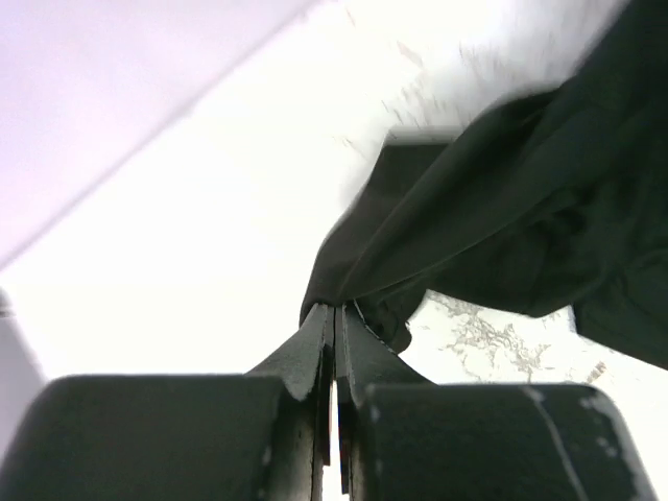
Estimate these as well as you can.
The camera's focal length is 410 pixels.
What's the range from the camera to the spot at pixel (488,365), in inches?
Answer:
Roughly 13.9 in.
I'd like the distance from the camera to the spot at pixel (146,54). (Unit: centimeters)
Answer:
Roughly 32.1 cm from the viewpoint.
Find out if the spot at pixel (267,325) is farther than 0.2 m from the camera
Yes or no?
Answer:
Yes
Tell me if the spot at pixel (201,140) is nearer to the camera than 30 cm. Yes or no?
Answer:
No
